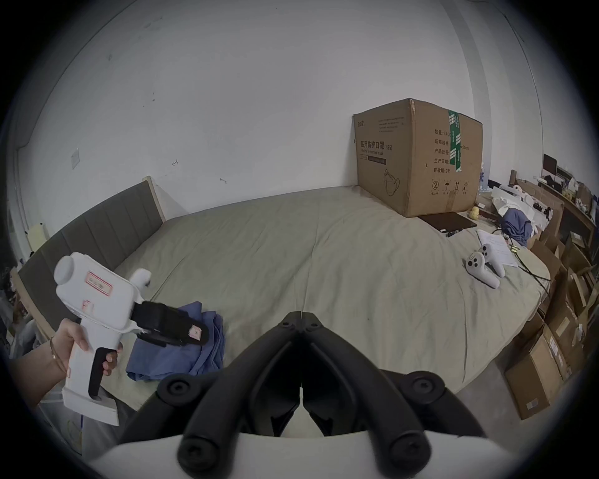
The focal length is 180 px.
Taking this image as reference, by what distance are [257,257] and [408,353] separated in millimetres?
469

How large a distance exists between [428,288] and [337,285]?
22.4 cm

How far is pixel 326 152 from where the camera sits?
42.13 inches

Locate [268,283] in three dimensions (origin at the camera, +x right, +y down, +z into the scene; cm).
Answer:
(-7.7, 11.0, 43.3)

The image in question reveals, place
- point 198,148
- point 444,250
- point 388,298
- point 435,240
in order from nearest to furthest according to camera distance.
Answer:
point 388,298 < point 444,250 < point 435,240 < point 198,148

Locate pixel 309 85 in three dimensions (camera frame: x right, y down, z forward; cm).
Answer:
(6.7, -95.7, 82.9)

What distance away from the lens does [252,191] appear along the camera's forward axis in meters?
1.152

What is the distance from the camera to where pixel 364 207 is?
2.565ft

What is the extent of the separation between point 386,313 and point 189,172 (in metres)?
1.330

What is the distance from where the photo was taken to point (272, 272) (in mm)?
470

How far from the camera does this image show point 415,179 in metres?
0.584

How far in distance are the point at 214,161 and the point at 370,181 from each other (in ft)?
3.274

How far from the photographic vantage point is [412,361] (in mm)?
212

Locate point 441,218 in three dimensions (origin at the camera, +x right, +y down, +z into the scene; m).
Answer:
(0.628, -0.093, 0.614)

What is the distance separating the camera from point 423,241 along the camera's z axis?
49.7 cm

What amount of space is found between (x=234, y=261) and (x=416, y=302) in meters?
0.514

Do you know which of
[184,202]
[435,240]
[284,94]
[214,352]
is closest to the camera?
[214,352]

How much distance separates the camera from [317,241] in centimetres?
57.4

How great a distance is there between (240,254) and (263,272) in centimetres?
14.1

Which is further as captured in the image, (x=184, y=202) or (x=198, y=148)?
(x=184, y=202)

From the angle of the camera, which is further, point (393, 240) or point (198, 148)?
point (198, 148)

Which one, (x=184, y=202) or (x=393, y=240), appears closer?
(x=393, y=240)

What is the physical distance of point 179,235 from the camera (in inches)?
31.49
